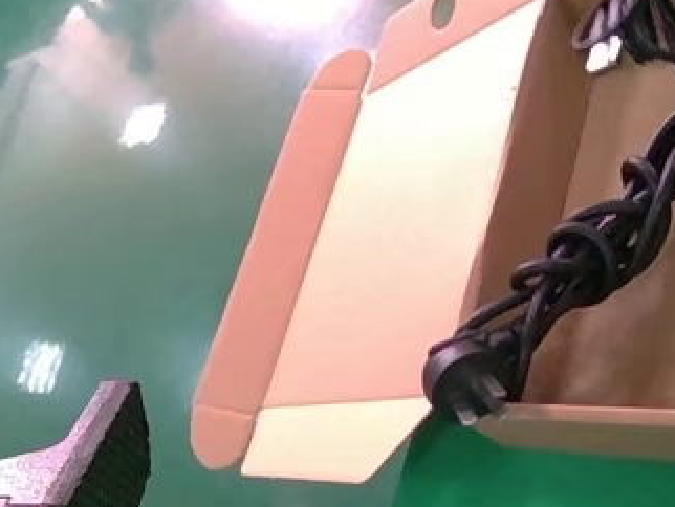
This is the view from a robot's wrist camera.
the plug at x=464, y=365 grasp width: 3.5 centimeters
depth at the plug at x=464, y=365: 35.6 centimeters
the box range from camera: 49.8 centimeters
